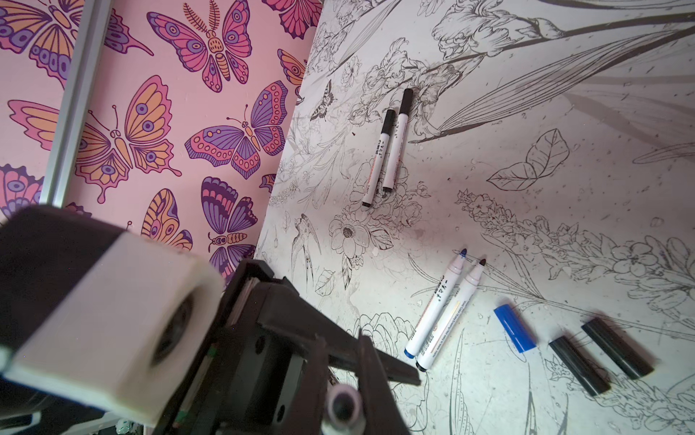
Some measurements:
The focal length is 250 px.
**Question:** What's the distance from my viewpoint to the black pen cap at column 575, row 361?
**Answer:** approx. 17.3 cm

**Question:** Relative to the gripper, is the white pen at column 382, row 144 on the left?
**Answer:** no

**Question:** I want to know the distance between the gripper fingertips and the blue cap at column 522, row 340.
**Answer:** approx. 18.6 cm

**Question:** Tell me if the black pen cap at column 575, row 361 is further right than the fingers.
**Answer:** yes

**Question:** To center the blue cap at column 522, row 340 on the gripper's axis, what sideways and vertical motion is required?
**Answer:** 14.8 cm right; 8.8 cm down

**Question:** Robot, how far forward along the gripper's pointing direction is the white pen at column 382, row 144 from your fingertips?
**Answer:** approx. 29.7 cm

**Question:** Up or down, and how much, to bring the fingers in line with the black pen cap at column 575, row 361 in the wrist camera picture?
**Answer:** 7.9 cm down

